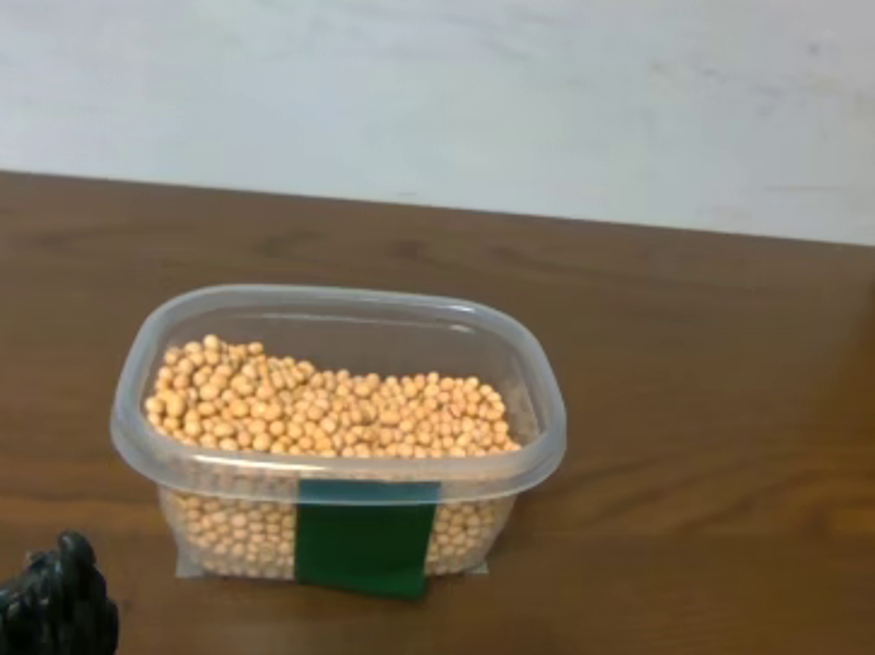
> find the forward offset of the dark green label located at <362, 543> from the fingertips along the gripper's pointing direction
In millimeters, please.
149
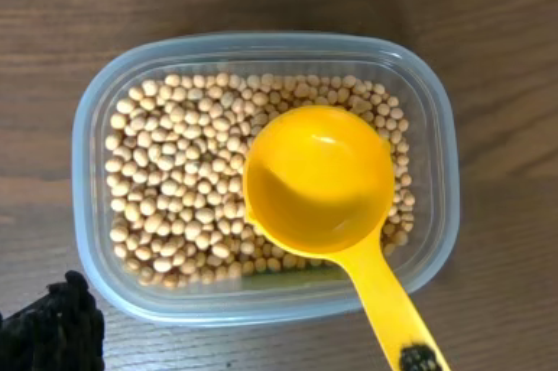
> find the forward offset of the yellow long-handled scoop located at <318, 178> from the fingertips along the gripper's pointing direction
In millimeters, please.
111
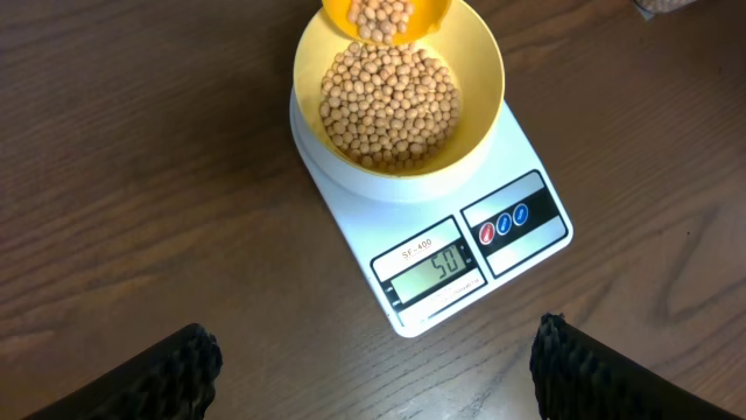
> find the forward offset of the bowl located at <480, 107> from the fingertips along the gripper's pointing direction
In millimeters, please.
160
